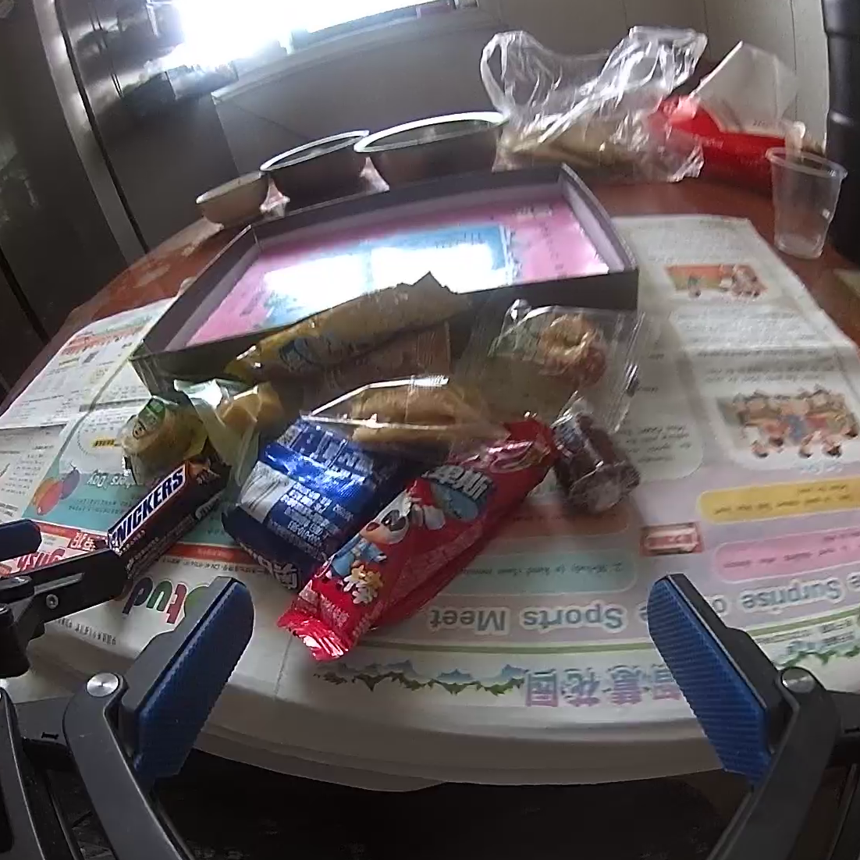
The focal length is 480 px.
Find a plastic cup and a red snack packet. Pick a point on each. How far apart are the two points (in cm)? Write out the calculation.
Plastic cup: at (803, 179), depth ~ 23.8 cm
Red snack packet: at (435, 527), depth ~ 15.0 cm
Offset in the image plane ~ 33.7 cm
Depth offset = 23.8 - 15.0 = 8.8 cm
Straight-line distance = sqrt(offset in the image plane**2 + depth offset**2) = sqrt(33.7**2 + 8.8**2) = 34.8 cm
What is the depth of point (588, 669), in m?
0.131
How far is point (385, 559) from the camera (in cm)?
14.1
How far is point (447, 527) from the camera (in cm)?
15.1
